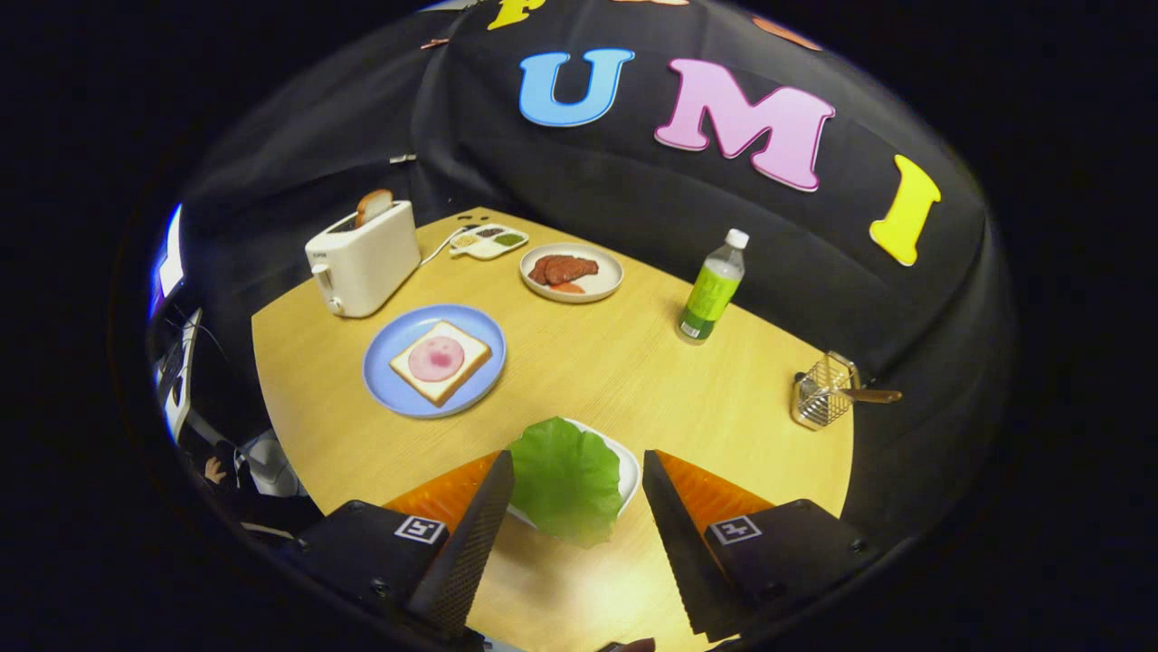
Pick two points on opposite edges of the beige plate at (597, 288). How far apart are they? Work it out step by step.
Actual size ≈ 20.5 cm
Opposite edges: (520, 273), (623, 273)
Size in pixels = 623 - 520 = 103 px
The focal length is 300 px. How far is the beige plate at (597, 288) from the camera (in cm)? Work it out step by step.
Distance = focal length * actual size / size in pixels = 300 * 20.5 / 103 = 59.7 cm
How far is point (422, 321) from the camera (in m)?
0.409
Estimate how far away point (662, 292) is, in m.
0.593
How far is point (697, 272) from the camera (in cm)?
67.5
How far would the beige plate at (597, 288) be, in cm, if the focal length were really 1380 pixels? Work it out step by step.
Distance = focal length * actual size / size in pixels = 1380 * 20.5 / 103 = 274.7 cm
